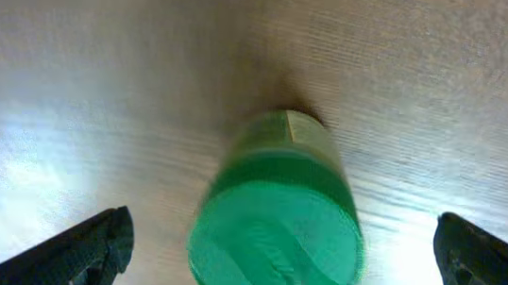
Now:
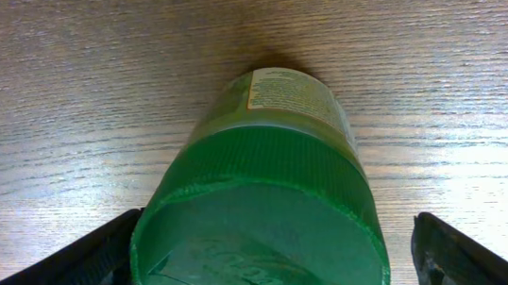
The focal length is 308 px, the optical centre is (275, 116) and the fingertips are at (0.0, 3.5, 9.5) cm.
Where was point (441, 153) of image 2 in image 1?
[398, 210]
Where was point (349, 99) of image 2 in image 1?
[343, 152]
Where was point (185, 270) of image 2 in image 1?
[231, 238]
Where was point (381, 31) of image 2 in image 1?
[380, 111]
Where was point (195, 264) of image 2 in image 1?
[240, 234]
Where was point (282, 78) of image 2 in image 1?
[304, 124]
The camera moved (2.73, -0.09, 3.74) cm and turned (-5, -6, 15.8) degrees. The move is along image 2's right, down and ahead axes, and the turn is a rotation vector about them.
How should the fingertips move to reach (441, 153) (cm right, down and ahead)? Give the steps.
Match in image 1: (398, 210)
Lens distortion: small
Without the rotation = (398, 210) rotated by (5, 6, -15.8) degrees = (453, 143)
Shift in x = 453 − 441 = 12 px
Pixels from centre = 453 − 275 = 178 px
Depth = (focal length × move right − pixels from centre × move ahead) / shift = (308 × 2.73 − 178 × 3.74) / 12 = (840.84 − 665.72) / 12 = 175.12 / 12 = 14.6 cm
Right of the camera = (x − centre x) × depth / focal length = (441 − 275) × 14.6 / 308 = 7.9 cm
Down from the camera = (y − centre y) × depth / focal length = (153 − 116) × 14.6 / 308 = 1.8 cm
Offset = (right, down, depth) − fingertips = (7.9, 1.8, 14.6) − (0.0, 3.5, 9.5) = (7.9, -1.7, 5.1) cm
Between the fingers? no
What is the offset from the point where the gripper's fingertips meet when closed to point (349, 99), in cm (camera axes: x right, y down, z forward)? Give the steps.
Match in image 1: (343, 152)
Lens distortion: small
Without the rotation = (343, 152) rotated by (5, 6, -15.8) degrees = (381, 101)
Shift in x = 381 − 349 = 32 px
Pixels from centre = 381 − 275 = 106 px
Depth = (focal length × move right − pixels from centre × move ahead) / shift = (308 × 2.73 − 106 × 3.74) / 32 = (840.84 − 396.44) / 32 = 444.4 / 32 = 13.9 cm
Right of the camera = (x − centre x) × depth / focal length = (349 − 275) × 13.9 / 308 = 3.3 cm
Down from the camera = (y − centre y) × depth / focal length = (99 − 116) × 13.9 / 308 = -0.8 cm
Offset = (right, down, depth) − fingertips = (3.3, -0.8, 13.9) − (0.0, 3.5, 9.5) = (3.3, -4.3, 4.4) cm
Between the fingers? no
